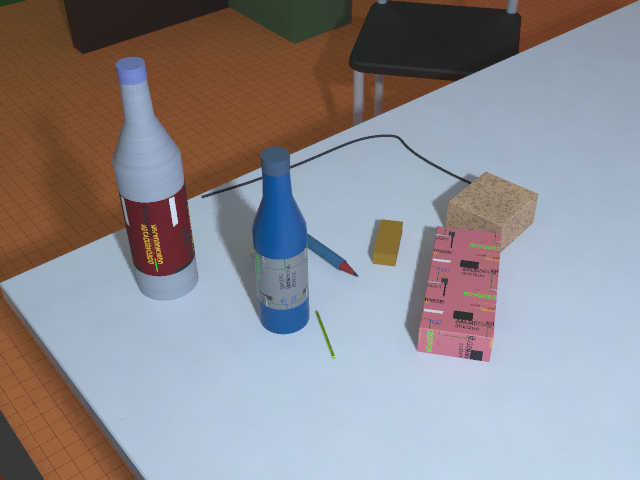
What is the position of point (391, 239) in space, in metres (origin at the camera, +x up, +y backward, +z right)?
(0.001, -1.071, 0.093)

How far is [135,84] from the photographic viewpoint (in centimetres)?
85.4

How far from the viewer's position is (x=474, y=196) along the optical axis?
1089 mm

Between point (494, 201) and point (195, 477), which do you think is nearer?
point (195, 477)

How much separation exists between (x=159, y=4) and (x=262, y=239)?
2.705 meters

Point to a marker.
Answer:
(329, 255)

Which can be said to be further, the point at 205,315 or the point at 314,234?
the point at 314,234

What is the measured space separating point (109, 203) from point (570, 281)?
173.2 cm

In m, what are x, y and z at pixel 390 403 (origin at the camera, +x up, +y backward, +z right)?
(-0.175, -0.885, 0.076)

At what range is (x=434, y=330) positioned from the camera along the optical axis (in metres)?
0.915

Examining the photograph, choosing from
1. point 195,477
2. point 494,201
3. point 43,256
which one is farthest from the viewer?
point 43,256

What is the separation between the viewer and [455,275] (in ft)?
3.229

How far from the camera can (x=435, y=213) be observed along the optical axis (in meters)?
1.143

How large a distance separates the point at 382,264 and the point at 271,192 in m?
0.255

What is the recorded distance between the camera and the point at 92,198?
2.495m

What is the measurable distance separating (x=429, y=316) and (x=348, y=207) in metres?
0.275

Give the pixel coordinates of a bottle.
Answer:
(152, 192)

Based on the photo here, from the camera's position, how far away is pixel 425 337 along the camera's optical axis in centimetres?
92.5

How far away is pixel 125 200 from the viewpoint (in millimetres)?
930
